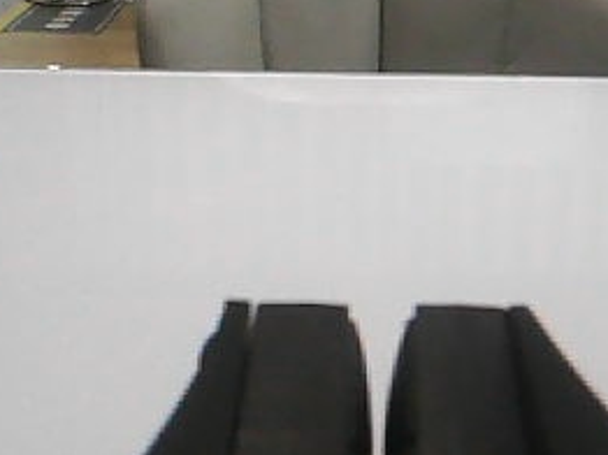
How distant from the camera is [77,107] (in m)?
0.790

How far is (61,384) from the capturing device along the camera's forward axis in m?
0.491

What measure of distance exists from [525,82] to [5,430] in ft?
1.709

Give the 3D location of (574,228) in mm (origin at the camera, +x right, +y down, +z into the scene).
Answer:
(149, 1, 621)

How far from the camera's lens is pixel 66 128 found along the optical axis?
0.755 m

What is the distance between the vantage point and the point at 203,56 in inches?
41.31

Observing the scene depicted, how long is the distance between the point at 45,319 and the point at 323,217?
0.170 metres

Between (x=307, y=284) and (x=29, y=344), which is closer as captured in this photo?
(x=29, y=344)

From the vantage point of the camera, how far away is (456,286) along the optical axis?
563mm

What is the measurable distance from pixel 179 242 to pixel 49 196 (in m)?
0.100

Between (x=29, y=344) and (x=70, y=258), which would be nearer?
(x=29, y=344)

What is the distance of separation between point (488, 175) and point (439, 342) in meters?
0.594

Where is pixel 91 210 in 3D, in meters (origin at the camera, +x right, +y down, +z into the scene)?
(-0.118, -0.010, 0.647)

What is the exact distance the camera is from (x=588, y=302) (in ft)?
1.794

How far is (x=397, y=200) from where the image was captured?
658 millimetres

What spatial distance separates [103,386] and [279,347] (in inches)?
15.57

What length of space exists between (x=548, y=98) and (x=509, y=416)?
29.52 inches

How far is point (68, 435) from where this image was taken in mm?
459

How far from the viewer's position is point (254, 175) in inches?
27.25

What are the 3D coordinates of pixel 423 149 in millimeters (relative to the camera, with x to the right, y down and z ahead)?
(77, -50, 728)
